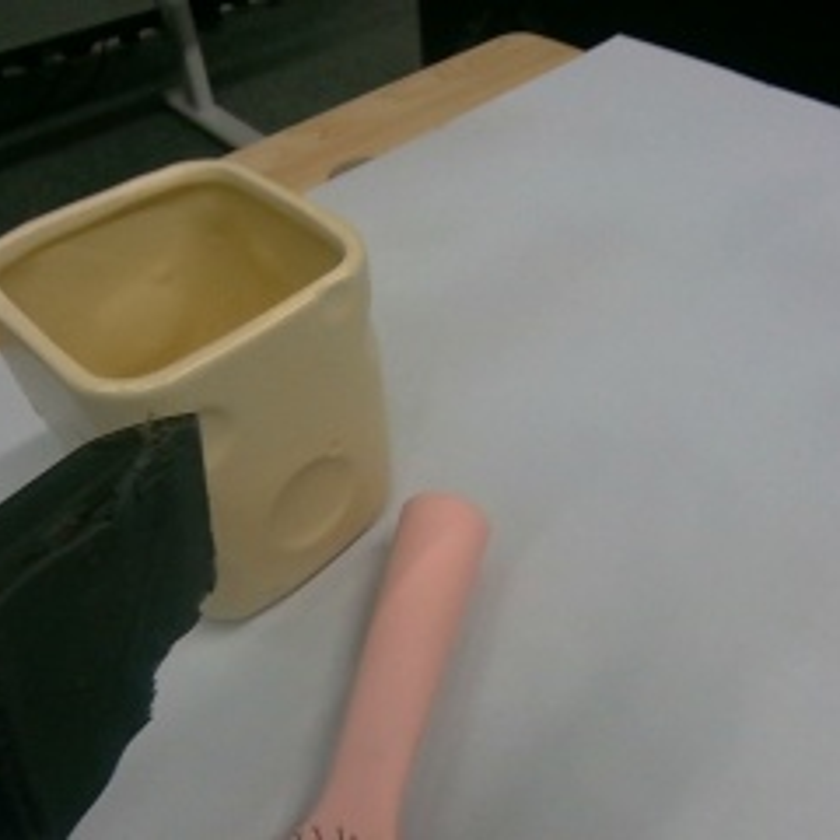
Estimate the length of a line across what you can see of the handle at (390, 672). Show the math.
Real span ~ 2.3 cm
Endpoints: (363, 663), (439, 689)
Span in the image = sqrt((439 - 363)**2 + (689 - 663)**2) = 80 px
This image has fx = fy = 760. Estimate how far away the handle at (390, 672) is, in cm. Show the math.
Depth = focal length * real span / span in the image = 760 * 2.3 / 80 = 21.8 cm
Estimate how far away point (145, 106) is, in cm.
176.1
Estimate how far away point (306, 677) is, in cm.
23.3
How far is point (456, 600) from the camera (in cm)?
23.1
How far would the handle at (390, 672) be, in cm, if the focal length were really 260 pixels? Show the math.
Depth = focal length * real span / span in the image = 260 * 2.3 / 80 = 7.5 cm
